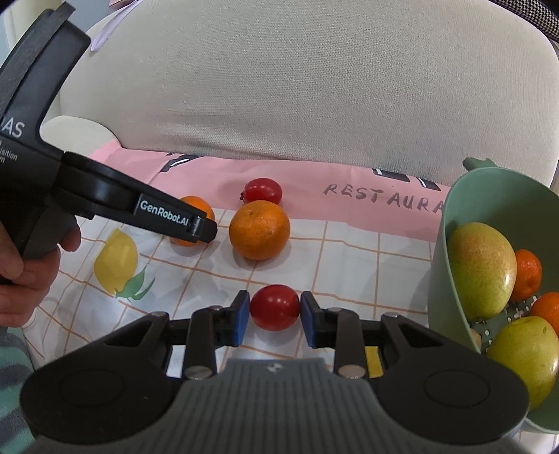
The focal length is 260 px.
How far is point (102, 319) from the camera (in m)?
0.179
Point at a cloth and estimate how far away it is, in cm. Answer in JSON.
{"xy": [349, 251], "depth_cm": 20.4}
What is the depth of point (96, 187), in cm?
8.8
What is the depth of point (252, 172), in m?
0.278
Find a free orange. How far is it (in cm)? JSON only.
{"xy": [259, 229], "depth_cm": 18.7}
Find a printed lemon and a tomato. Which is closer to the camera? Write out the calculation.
Printed lemon: pixel (116, 260), depth: about 21.1 cm
Tomato: pixel (262, 190), depth: about 23.3 cm
Compare the depths: 21.1 < 23.3
Closer to the camera: printed lemon
